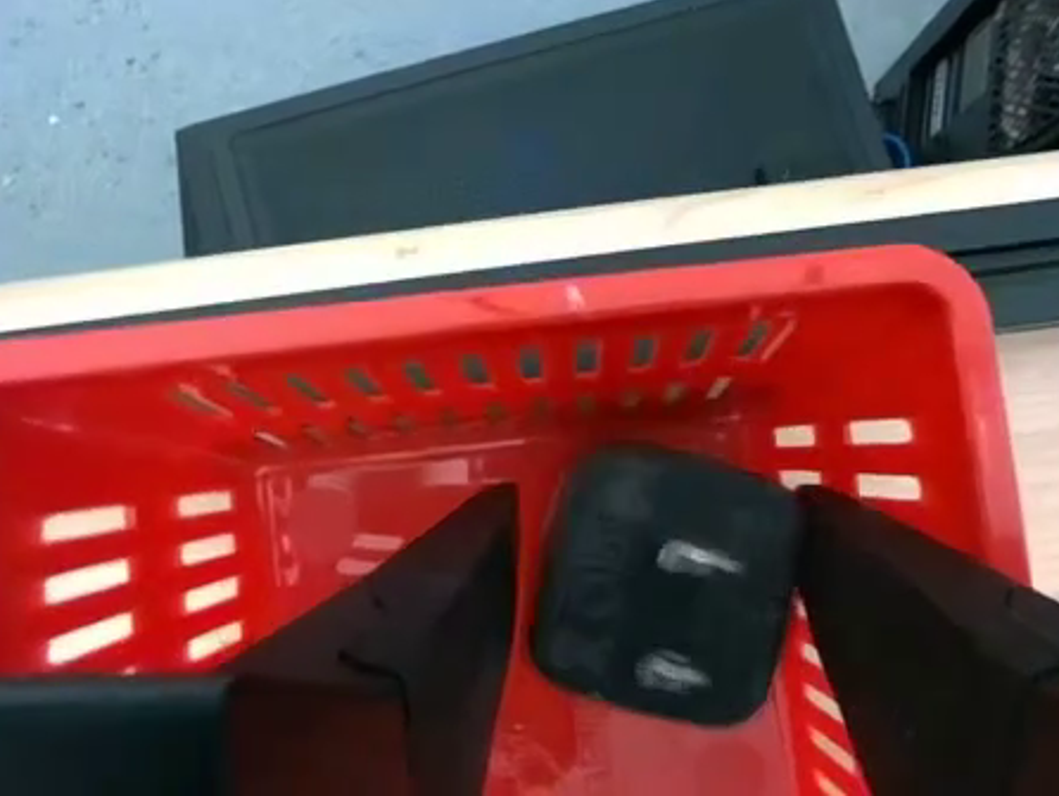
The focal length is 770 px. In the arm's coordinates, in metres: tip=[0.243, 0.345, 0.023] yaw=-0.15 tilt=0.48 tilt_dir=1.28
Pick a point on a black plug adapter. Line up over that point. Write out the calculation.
Black plug adapter: at (663, 580)
Spot straight below the gripper: (654, 511)
Error right in the image: about -0.002 m
Error up in the image: about -0.006 m
Image right, in the arm's axes = (cos(yaw), sin(yaw)) = (cos(-0.15), sin(-0.15)) = (0.989, -0.149)
Image up, in the arm's axes = (-sin(yaw), cos(yaw)) = (0.149, 0.989)
Move = error right * image right + error up * image up = -0.002 * (0.989, -0.149) + (-0.006) * (0.149, 0.989) = (-0.003, -0.006) m
Goal = tip + move = (0.243, 0.345) + (-0.003, -0.006) = (0.240, 0.339) m
Distance to move = sqrt((-0.003)^2 + (-0.006)^2) = 0.007 m
Lined up already (within 0.02 m)? 0.007 < 0.02, so yes
